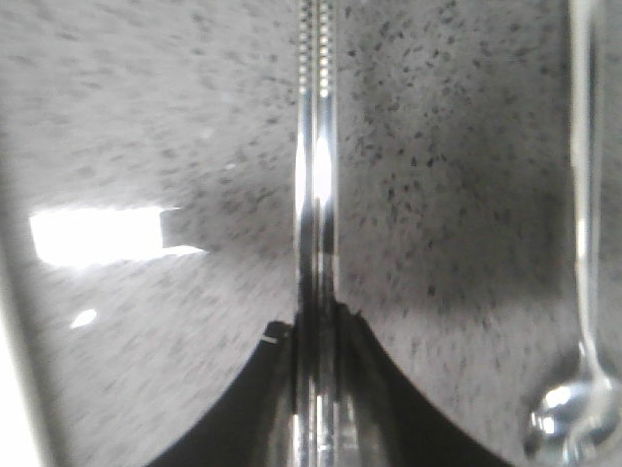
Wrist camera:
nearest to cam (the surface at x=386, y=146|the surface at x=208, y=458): The surface at x=208, y=458.
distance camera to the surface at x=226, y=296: 15.8cm.
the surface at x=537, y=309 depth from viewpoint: 16.2cm.
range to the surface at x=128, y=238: 15.2cm.
